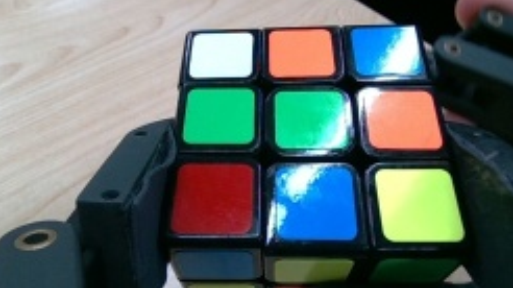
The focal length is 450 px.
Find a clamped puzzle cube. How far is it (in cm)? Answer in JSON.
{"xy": [313, 197], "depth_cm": 8.7}
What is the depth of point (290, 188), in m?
0.088
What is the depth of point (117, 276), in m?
0.073
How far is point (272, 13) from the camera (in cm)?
40.6
